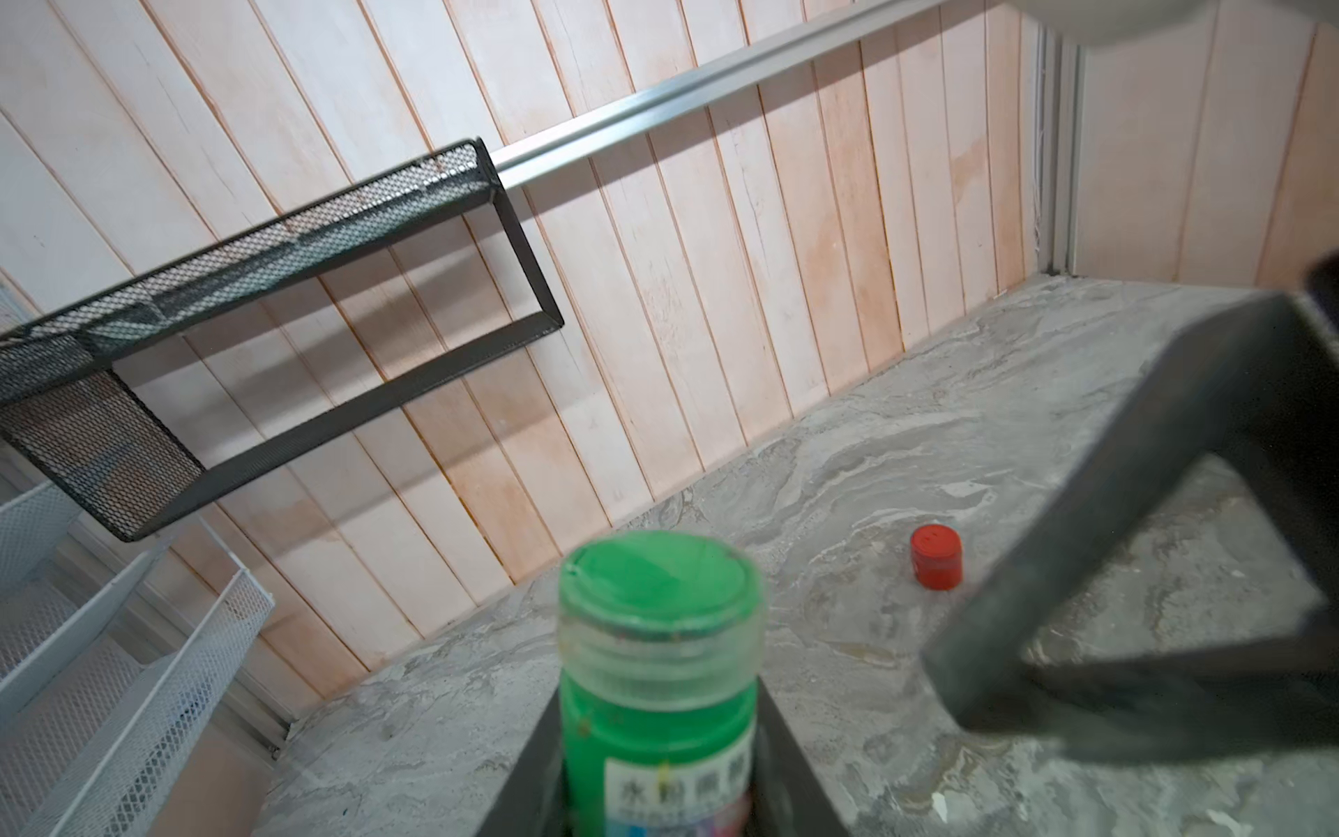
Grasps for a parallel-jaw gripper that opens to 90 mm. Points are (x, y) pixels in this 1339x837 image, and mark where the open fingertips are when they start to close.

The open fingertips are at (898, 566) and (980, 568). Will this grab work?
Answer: Yes

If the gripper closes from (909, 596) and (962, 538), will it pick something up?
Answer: Yes

